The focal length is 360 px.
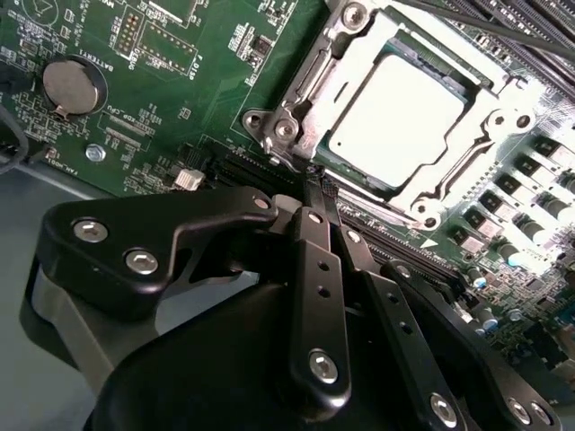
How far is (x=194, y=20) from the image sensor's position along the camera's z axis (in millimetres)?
127

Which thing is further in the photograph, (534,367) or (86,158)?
(534,367)

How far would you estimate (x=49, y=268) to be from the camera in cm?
6.9

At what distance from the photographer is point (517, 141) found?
14.8 centimetres

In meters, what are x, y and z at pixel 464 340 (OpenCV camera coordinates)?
(0.048, 0.034, 0.094)

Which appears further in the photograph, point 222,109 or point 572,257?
point 572,257

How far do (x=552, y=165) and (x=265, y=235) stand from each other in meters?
0.131

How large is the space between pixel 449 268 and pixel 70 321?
6.68 inches

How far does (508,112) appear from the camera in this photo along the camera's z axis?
5.39 inches

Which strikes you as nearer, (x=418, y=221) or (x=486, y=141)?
(x=486, y=141)

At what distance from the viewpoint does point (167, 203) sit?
91mm

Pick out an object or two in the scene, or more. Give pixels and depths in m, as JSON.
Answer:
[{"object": "cpu cover", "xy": [490, 135], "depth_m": 0.141}, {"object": "coin battery", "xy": [75, 85], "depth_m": 0.132}, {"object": "thin metal locking lever", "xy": [305, 80], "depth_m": 0.131}, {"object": "silver-grey cpu", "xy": [395, 118], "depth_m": 0.136}]

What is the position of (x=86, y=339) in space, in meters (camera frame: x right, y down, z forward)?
(-0.037, 0.023, 0.065)

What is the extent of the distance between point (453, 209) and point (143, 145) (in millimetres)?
142

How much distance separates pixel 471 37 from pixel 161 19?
0.112m

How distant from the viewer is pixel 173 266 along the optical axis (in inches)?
2.96

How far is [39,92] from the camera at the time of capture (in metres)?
0.140

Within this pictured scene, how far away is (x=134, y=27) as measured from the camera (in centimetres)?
12.8
